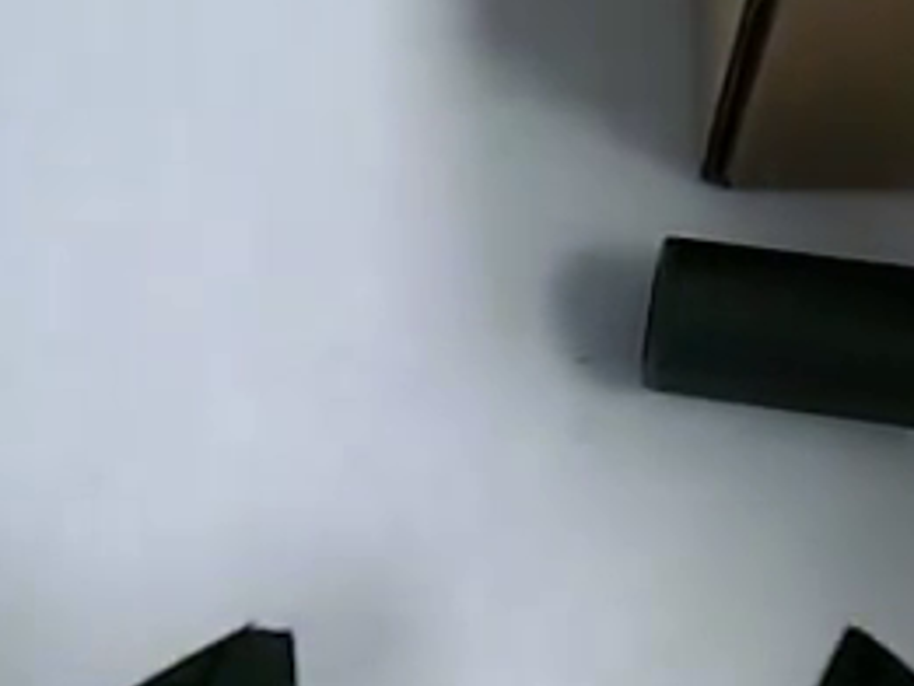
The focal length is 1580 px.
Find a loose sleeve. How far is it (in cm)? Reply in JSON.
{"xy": [810, 330], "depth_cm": 17.8}
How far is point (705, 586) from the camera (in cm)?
18.1
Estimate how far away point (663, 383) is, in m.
0.184
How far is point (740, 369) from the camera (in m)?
0.180
